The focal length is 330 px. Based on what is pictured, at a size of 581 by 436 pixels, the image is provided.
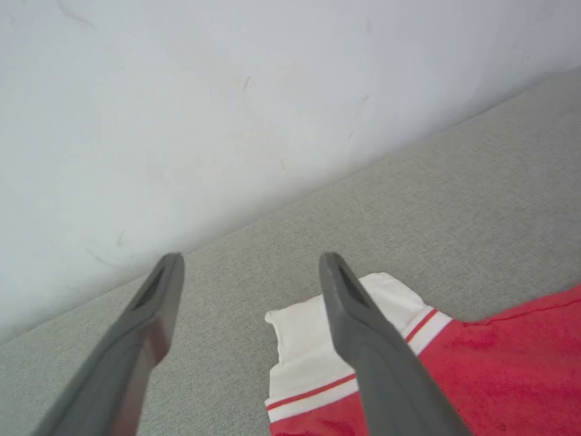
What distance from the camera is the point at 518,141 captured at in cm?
41.9

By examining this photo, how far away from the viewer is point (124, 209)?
0.367 meters

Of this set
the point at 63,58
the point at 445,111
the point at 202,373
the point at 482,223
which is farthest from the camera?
the point at 445,111

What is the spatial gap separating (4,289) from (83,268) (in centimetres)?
9.1

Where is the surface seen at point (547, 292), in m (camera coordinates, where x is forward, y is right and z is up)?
(0.300, 0.222, -0.064)

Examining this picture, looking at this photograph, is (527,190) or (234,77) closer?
(234,77)

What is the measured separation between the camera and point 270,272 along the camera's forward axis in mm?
346

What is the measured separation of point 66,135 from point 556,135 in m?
0.538

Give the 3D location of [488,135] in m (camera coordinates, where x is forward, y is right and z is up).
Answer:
(0.433, 0.248, 0.104)

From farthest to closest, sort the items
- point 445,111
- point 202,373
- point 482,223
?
point 445,111
point 482,223
point 202,373

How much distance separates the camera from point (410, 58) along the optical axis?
38.7 cm

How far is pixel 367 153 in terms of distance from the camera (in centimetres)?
48.2

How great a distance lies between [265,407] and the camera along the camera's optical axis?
270 millimetres

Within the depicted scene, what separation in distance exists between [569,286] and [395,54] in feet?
0.919

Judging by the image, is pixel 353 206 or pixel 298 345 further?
pixel 353 206

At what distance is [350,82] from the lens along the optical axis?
14.77 inches

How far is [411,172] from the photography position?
16.25 inches

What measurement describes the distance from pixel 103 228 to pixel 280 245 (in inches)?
8.18

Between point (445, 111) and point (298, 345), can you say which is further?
point (445, 111)

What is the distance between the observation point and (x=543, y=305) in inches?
11.43

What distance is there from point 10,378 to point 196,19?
394mm

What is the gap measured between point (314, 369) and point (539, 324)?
0.188 meters

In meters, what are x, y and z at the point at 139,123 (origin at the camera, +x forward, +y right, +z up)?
(0.300, -0.141, 0.088)
